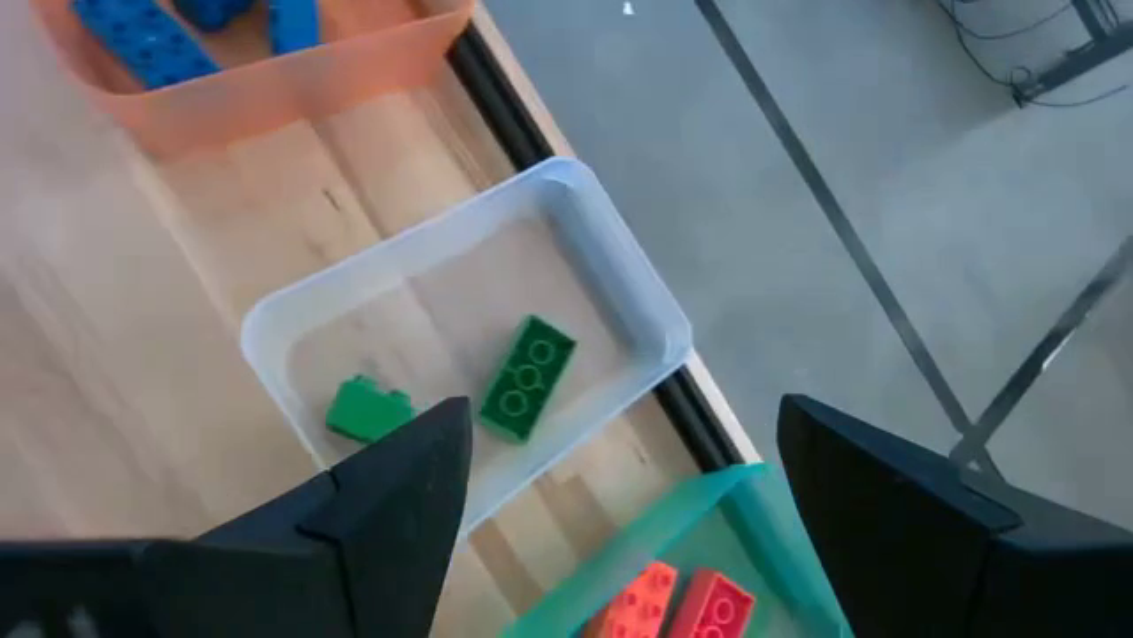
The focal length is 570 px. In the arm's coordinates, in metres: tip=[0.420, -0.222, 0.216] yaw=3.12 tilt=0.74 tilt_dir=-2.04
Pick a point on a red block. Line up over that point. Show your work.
Red block: pixel (717, 605)
Going straight down, the gripper lands at: (445, 464)
Gap right in the image ≈ 0.157 m
Gap up in the image ≈ -0.076 m
Image right, in the arm's axes = (cos(yaw), sin(yaw)) = (cos(3.12), sin(3.12)) = (-1.000, 0.022)
Image up, in the arm's axes = (-sin(yaw), cos(yaw)) = (-0.022, -1.000)
Move = gap right × image right + gap up × image up = 0.157 × (-1.000, 0.022) + (-0.076) × (-0.022, -1.000) = (-0.155, 0.079) m
Target = tip + move = (0.420, -0.222) + (-0.155, 0.079) = (0.265, -0.143) m
Length of the move = √((-0.155)² + 0.079²) = 0.174 m
Lined up before the move (within 0.02 m)? 0.174 ≥ 0.02, so no
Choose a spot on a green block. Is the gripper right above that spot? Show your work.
Green block: pixel (528, 374)
Going straight down, the gripper lands at: (445, 464)
Gap right in the image ≈ 0.039 m
Gap up in the image ≈ 0.048 m
Image right, in the arm's axes = (cos(yaw), sin(yaw)) = (cos(3.12), sin(3.12)) = (-1.000, 0.022)
Image up, in the arm's axes = (-sin(yaw), cos(yaw)) = (-0.022, -1.000)
Move = gap right × image right + gap up × image up = 0.039 × (-1.000, 0.022) + 0.048 × (-0.022, -1.000) = (-0.040, -0.047) m
Target = tip + move = (0.420, -0.222) + (-0.040, -0.047) = (0.380, -0.269) m
Length of the move = √((-0.040)² + (-0.047)²) = 0.062 m
Lined up (within 0.02 m)? 0.062 ≥ 0.02, so no
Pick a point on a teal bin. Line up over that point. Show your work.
Teal bin: pixel (721, 525)
Going straight down, the gripper lands at: (445, 464)
Gap right in the image ≈ 0.175 m
Gap up in the image ≈ -0.034 m
Image right, in the arm's axes = (cos(yaw), sin(yaw)) = (cos(3.12), sin(3.12)) = (-1.000, 0.022)
Image up, in the arm's axes = (-sin(yaw), cos(yaw)) = (-0.022, -1.000)
Move = gap right × image right + gap up × image up = 0.175 × (-1.000, 0.022) + (-0.034) × (-0.022, -1.000) = (-0.174, 0.038) m
Target = tip + move = (0.420, -0.222) + (-0.174, 0.038) = (0.246, -0.184) m
Length of the move = √((-0.174)² + 0.038²) = 0.178 m
Lined up before the move (within 0.02 m)? 0.178 ≥ 0.02, so no
